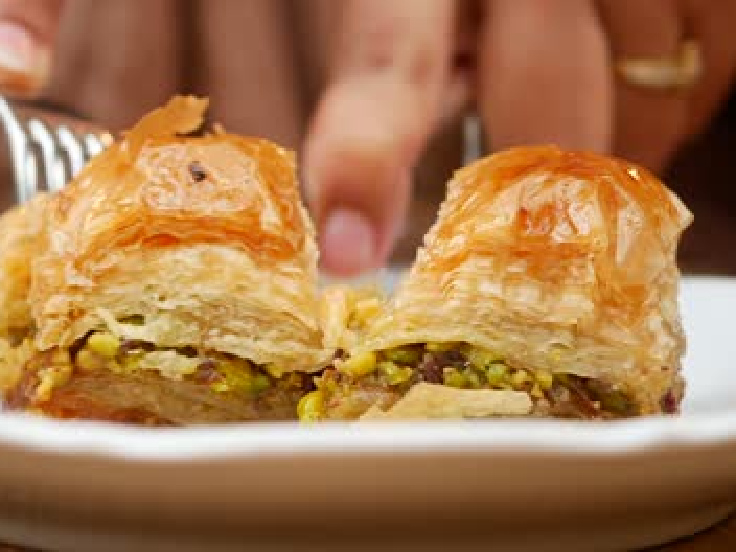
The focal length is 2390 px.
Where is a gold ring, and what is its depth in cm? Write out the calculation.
Location: (663, 70)
Edges: (617, 74), (701, 63)
Span in pixels = √((701 − 617)² + (74 − 63)²) = 85 px
Actual span ≈ 1.9 cm
Depth = focal length × actual span ÷ span in pixels = 2390 × 1.9 ÷ 85 = 53.4 cm
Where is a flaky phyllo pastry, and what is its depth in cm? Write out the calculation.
Location: (530, 302)
Edges: (300, 410), (688, 218)
Span in pixels = √((688 − 300)² + (410 − 218)²) = 433 px
Actual span ≈ 5.4 cm
Depth = focal length × actual span ÷ span in pixels = 2390 × 5.4 ÷ 433 = 29.8 cm
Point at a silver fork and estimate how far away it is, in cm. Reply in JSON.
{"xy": [47, 143], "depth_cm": 38.5}
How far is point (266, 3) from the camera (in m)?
0.550
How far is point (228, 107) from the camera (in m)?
0.557
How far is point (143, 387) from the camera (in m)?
0.308
